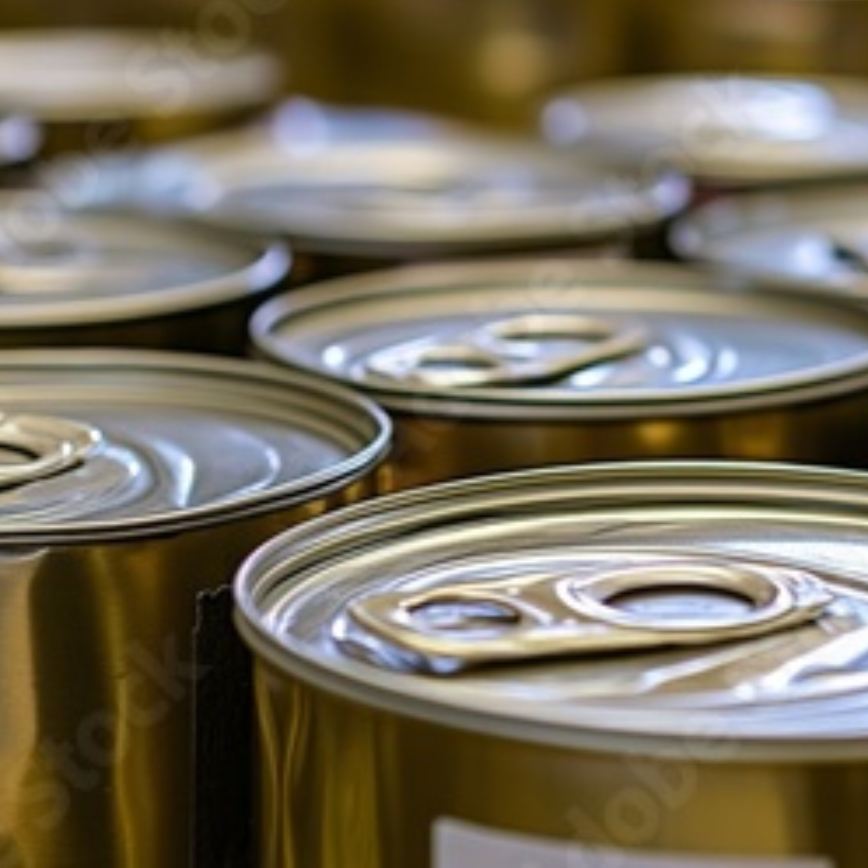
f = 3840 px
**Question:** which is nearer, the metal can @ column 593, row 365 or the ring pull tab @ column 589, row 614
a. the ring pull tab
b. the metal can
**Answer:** a

